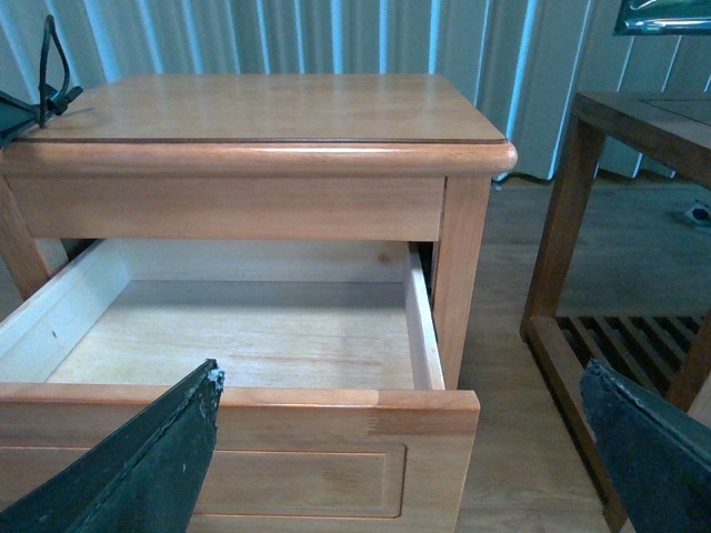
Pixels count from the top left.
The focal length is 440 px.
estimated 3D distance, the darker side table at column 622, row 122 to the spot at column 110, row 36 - 57.9in
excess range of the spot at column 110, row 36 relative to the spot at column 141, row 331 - 35.4in
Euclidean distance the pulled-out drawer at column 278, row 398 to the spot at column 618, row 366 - 28.6in
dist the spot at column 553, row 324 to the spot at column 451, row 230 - 22.2in
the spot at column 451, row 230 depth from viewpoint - 15.3in
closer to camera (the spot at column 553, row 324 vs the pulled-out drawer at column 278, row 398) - the pulled-out drawer at column 278, row 398
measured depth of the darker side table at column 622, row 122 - 21.7in
